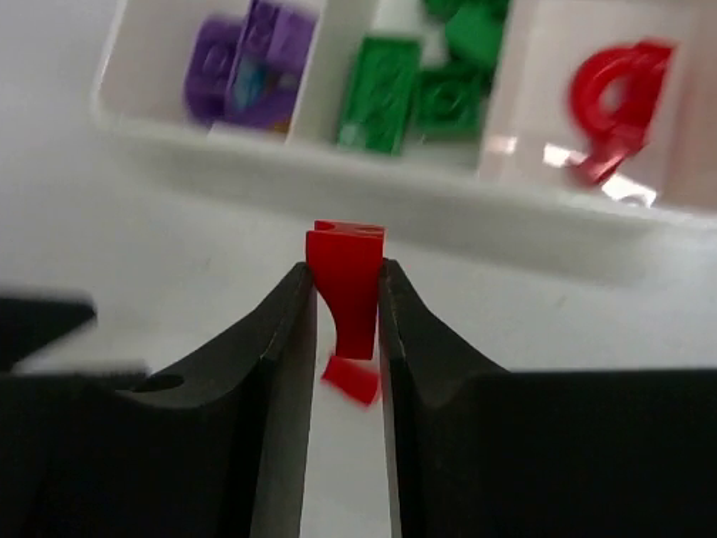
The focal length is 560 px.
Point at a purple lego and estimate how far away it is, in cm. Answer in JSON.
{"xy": [212, 61], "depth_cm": 30.1}
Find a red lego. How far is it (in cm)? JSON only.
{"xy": [344, 252], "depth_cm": 14.1}
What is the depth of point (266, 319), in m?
0.103
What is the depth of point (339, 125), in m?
0.300
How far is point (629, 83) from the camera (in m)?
0.268
